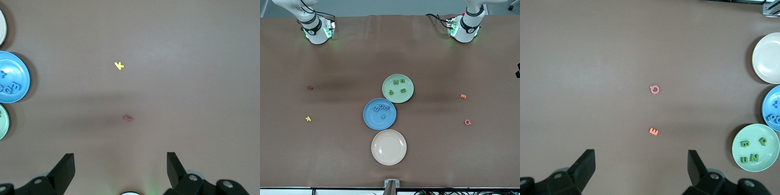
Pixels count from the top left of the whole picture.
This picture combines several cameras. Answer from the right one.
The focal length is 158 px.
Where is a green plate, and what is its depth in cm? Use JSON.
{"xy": [769, 156], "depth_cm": 64.8}
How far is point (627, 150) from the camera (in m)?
0.634
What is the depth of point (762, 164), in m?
0.647
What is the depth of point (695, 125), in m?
0.640
